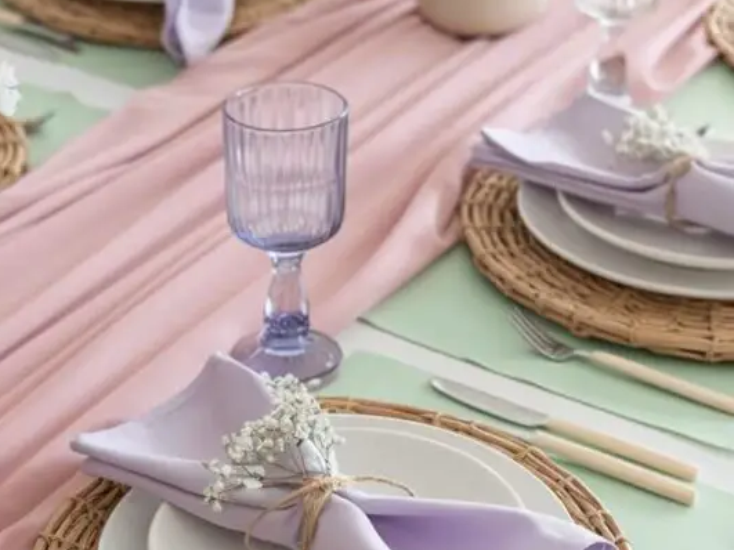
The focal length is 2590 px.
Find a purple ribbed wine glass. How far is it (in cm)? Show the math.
Position in the image: (286, 209)
Endpoints: (284, 82), (293, 373)
Span in pixels = √((293 - 284)² + (373 - 82)²) = 291 px
True span ≈ 19.0 cm
Distance from the camera = focal length × true span / span in pixels = 2590 × 19.0 / 291 = 169.1 cm
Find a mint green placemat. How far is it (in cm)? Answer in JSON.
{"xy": [125, 58], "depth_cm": 213.1}
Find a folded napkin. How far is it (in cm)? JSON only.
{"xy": [375, 538], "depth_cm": 145.0}
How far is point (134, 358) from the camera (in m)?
1.728
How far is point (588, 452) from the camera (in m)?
1.619
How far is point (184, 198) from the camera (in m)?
1.904
